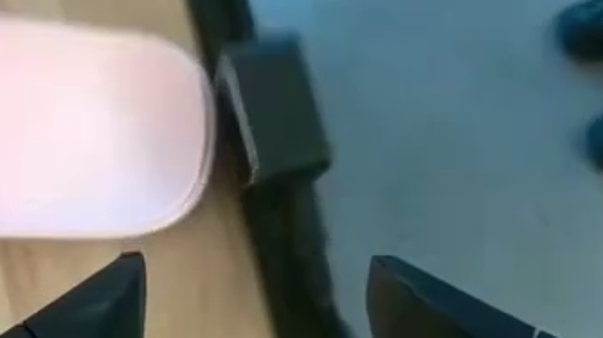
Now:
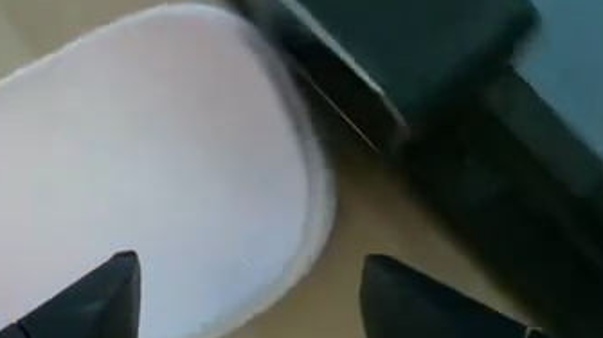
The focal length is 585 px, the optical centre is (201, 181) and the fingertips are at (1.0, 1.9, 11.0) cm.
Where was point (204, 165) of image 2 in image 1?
[141, 143]
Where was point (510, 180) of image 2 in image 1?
[289, 232]
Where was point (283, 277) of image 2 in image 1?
[151, 225]
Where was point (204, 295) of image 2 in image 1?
[103, 211]
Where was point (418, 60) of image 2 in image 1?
[275, 157]
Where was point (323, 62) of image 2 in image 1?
[235, 129]
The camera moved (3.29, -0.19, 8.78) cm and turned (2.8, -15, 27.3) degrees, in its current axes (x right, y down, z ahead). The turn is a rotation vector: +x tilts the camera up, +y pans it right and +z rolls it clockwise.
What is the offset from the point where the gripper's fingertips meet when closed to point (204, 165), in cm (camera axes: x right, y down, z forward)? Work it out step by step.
Same point in image 1: (141, 143)
Lens distortion: small
With the camera's turn undone = (141, 143) rotated by (-2.8, 15, -27.3) degrees = (285, 166)
Shift in x = 285 − 204 = 81 px
Pixels from centre = 285 − 201 = 84 px
Depth = (focal length × move right − pixels from centre × move ahead) / shift = (585 × 3.29 − 84 × 8.78) / 81 = (1924.65 − 737.52) / 81 = 1187.13 / 81 = 14.7 cm
Right of the camera = (x − centre x) × depth / focal length = (204 − 201) × 14.7 / 585 = 0.1 cm
Down from the camera = (y − centre y) × depth / focal length = (165 − 181) × 14.7 / 585 = -0.4 cm
From the fingertips = (right, down, depth) − fingertips = (0.1, -0.4, 14.7) − (1.0, 1.9, 11.0) = (-0.9, -2.3, 3.7) cm
Would closing now pinch that exact spot? no
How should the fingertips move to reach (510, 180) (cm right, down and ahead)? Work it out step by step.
Same point in image 1: (289, 232)
Lens distortion: small, but the parallax is too slight for a reliable depth
Depth ≈ 12.1 cm
Right of the camera = (x − centre x) × depth / focal length = (510 − 201) × 12.1 / 585 = 6.4 cm
Down from the camera = (y − centre y) × depth / focal length = (180 − 181) × 12.1 / 585 = 0.0 cm
From the fingertips = (right, down, depth) − fingertips = (6.4, 0.0, 12.1) − (1.0, 1.9, 11.0) = (5.4, -1.9, 1.1) cm
Would closing now pinch that exact spot? no
